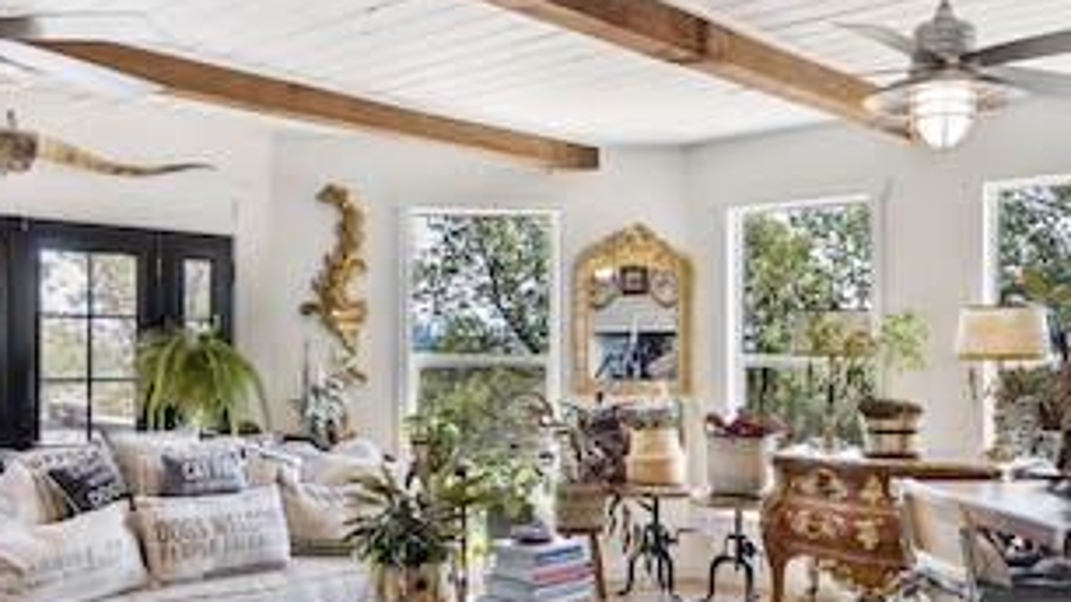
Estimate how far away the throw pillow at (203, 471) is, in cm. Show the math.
Edge pixels: (160, 471), (247, 464)
Real size ≈ 32.5 cm
Apparent size = √((247 − 160)² + (471 − 464)²) = 87 px
Focal length ≈ 1150 px
Depth = focal length × real size / apparent size = 1150 × 32.5 / 87 = 429.6 cm
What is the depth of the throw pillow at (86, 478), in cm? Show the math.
Edge pixels: (54, 491), (117, 466)
Real size ≈ 23.6 cm
Apparent size = √((117 − 54)² + (491 − 466)²) = 68 px
Depth = focal length × real size / apparent size = 1150 × 23.6 / 68 = 399.1 cm
